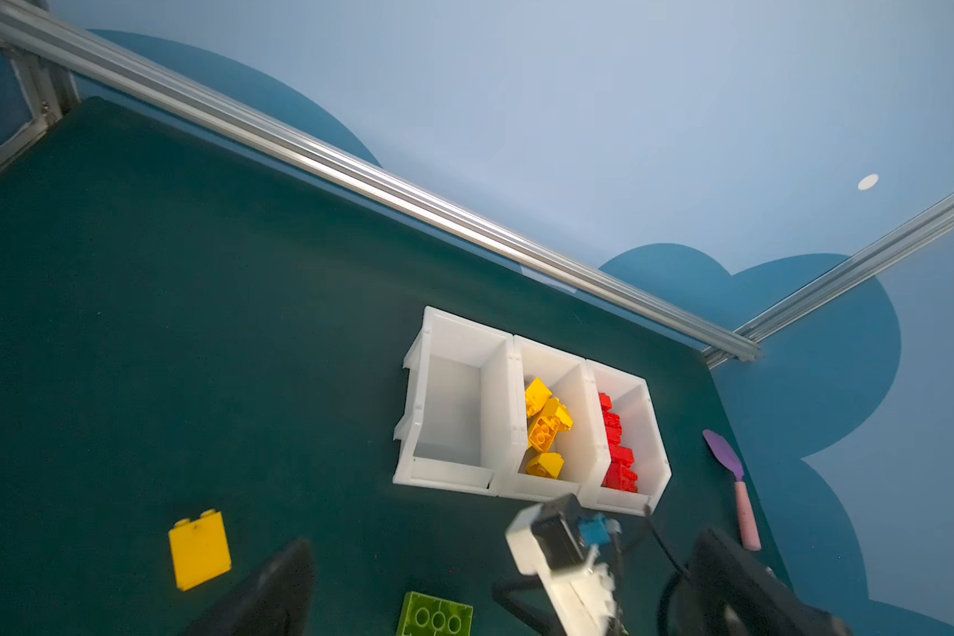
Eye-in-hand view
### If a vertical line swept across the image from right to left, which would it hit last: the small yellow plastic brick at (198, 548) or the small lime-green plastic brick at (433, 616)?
The small yellow plastic brick

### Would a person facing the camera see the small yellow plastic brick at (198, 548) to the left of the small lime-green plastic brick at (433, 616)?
No

